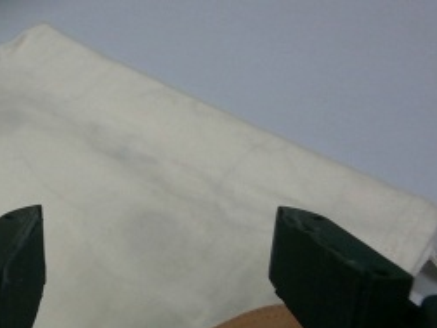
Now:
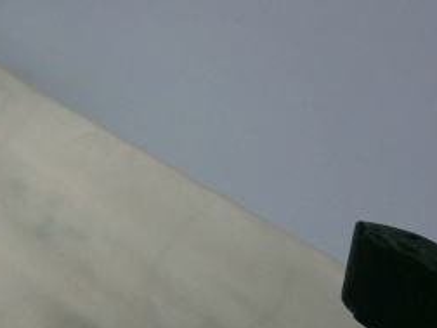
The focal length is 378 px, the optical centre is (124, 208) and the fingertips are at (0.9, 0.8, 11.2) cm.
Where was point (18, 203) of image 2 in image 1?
[97, 137]
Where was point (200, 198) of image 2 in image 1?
[257, 136]
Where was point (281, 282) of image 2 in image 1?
[334, 195]
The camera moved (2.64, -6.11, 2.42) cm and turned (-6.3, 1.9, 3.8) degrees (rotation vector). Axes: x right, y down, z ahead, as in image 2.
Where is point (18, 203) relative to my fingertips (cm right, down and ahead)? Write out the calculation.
In image 1: (97, 137)
Lens distortion: small
With the camera's turn undone = (97, 137) rotated by (6.3, -1.9, -3.8) degrees = (77, 95)
Shift in y = 95 - 203 = -108 px
Pixels from centre = 95 - 208 = -113 px
Depth = (focal length * move down - pixels from centre * move ahead) / shift = (378 * (-6.11) - (-113) * 2.42) / (-108) = (-2309.58 - (-273.46)) / (-108) = -2036.12 / (-108) = 18.9 cm
Right of the camera = (x - centre x) * depth / focal length = (18 - 124) * 18.9 / 378 = -5.3 cm
Down from the camera = (y - centre y) * depth / focal length = (203 - 208) * 18.9 / 378 = -0.2 cm
Offset = (right, down, depth) - fingertips = (-5.3, -0.2, 18.9) - (0.9, 0.8, 11.2) = (-6.2, -1.0, 7.7) cm
If I closed now, would that point be between the fingertips? no
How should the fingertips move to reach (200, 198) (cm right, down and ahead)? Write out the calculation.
In image 1: (257, 136)
Lens distortion: small
With the camera's turn undone = (257, 136) rotated by (6.3, -1.9, -3.8) degrees = (240, 84)
Shift in y = 84 - 198 = -114 px
Pixels from centre = 84 - 208 = -124 px
Depth = (focal length * move down - pixels from centre * move ahead) / shift = (378 * (-6.11) - (-124) * 2.42) / (-114) = (-2309.58 - (-300.08)) / (-114) = -2009.5 / (-114) = 17.6 cm
Right of the camera = (x - centre x) * depth / focal length = (200 - 124) * 17.6 / 378 = 3.5 cm
Down from the camera = (y - centre y) * depth / focal length = (198 - 208) * 17.6 / 378 = -0.5 cm
Offset = (right, down, depth) - fingertips = (3.5, -0.5, 17.6) - (0.9, 0.8, 11.2) = (2.6, -1.3, 6.4) cm
If I closed now, would that point be between the fingertips? no
